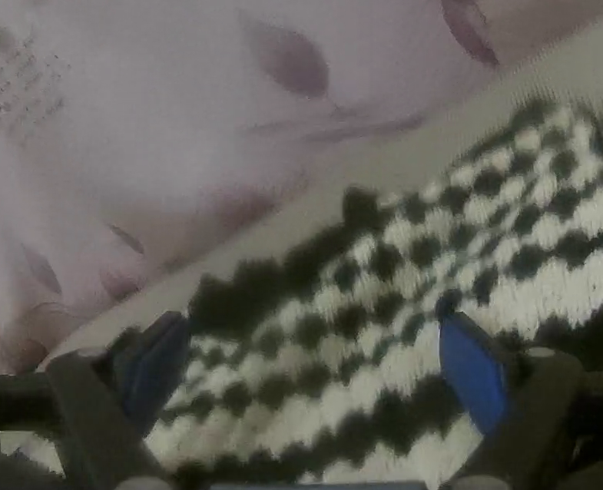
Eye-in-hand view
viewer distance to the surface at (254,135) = 50 centimetres
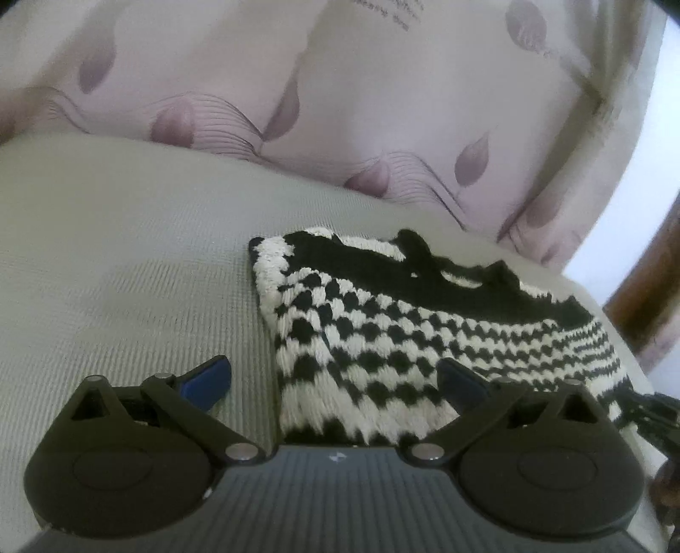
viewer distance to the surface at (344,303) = 19 centimetres
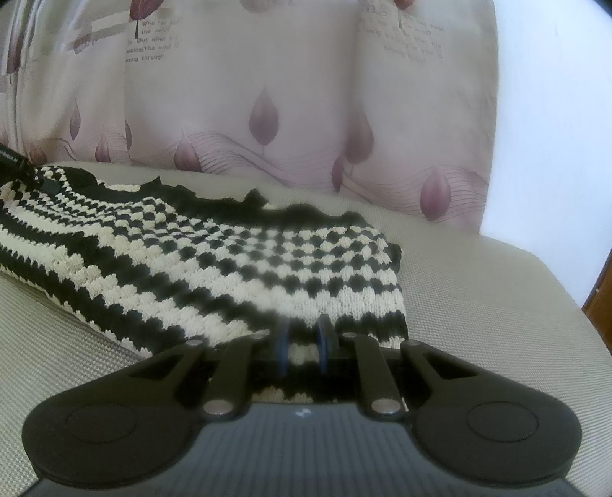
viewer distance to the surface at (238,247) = 19 centimetres
